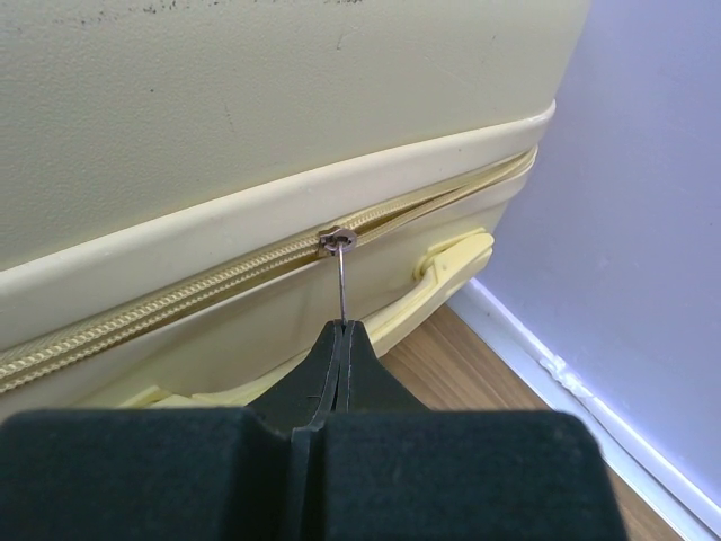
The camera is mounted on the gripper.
From the lens, the point at (52,395) is about 4.4 inches away.
In this image, the depth of the point at (630,114) is roughly 8.3 inches.
The depth of the point at (582,416) is 10.3 inches.
